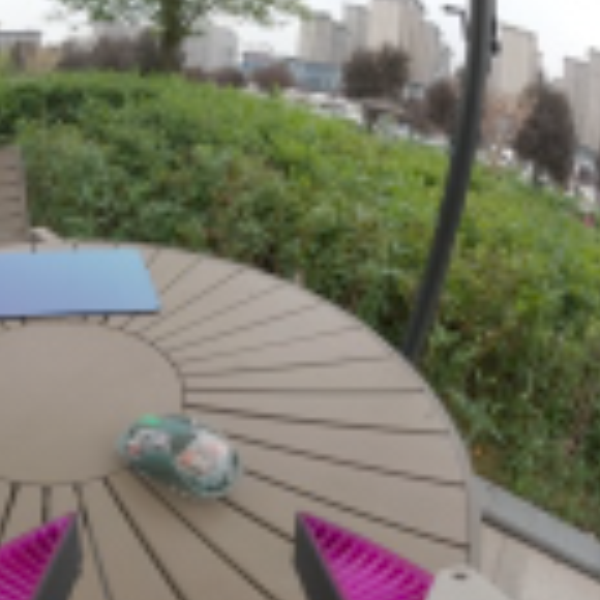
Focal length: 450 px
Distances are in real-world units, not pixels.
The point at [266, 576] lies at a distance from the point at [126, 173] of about 2.53 m.
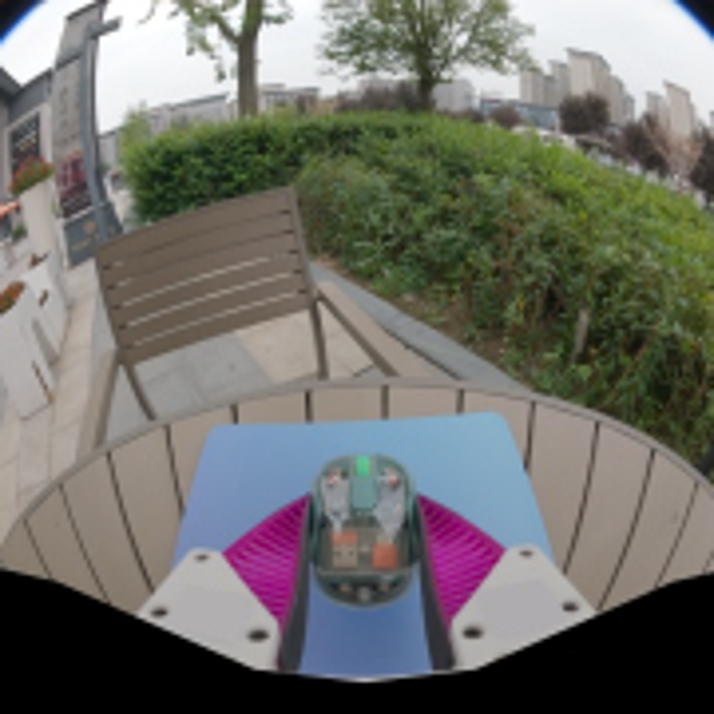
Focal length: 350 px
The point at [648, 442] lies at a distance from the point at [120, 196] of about 5.84 m.
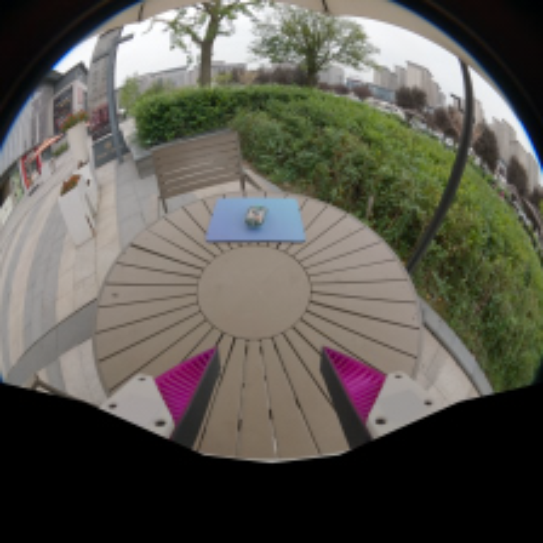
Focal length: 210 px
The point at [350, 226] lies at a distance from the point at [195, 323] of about 0.51 m.
